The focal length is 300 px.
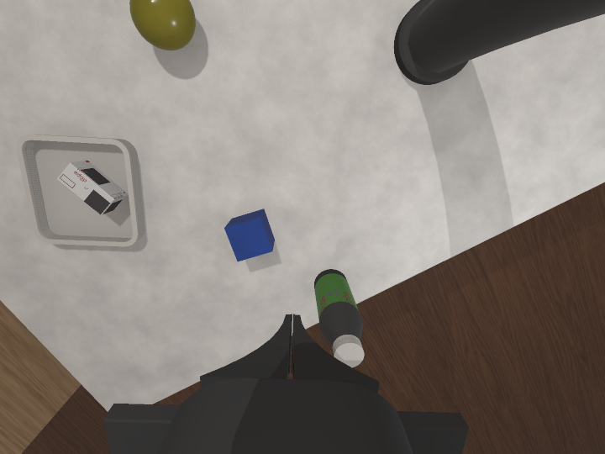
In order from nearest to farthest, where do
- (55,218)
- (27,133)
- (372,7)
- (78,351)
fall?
(372,7) → (27,133) → (55,218) → (78,351)

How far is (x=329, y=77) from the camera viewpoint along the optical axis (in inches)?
14.22

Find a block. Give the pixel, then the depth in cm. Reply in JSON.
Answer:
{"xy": [250, 234], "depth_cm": 36.5}

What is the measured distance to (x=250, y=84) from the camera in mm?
361

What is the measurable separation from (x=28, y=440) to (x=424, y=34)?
3.257ft

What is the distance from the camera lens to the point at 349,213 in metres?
0.410

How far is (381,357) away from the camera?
124.2 cm

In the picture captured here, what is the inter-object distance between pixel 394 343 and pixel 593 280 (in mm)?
815

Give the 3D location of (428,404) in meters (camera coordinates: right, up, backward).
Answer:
(0.563, -0.791, -1.321)

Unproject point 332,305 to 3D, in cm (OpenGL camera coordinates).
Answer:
(3.4, -9.0, -34.1)

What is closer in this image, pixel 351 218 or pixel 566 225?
pixel 351 218

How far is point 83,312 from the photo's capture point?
440 millimetres

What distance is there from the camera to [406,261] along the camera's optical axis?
43.3cm

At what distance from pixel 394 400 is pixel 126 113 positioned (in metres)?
1.446

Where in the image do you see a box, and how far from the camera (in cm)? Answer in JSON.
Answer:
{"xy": [92, 187], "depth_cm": 35.3}

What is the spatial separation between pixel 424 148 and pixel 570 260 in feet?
3.856

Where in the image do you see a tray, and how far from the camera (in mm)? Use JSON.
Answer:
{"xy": [67, 209], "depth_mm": 393}

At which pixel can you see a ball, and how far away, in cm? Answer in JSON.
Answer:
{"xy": [164, 22], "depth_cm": 29.0}

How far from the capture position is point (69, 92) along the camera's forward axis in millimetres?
357

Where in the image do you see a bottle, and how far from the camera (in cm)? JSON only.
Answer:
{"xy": [339, 317], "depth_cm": 32.3}

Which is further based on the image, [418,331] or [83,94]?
[418,331]

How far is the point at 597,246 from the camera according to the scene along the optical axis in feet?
3.704
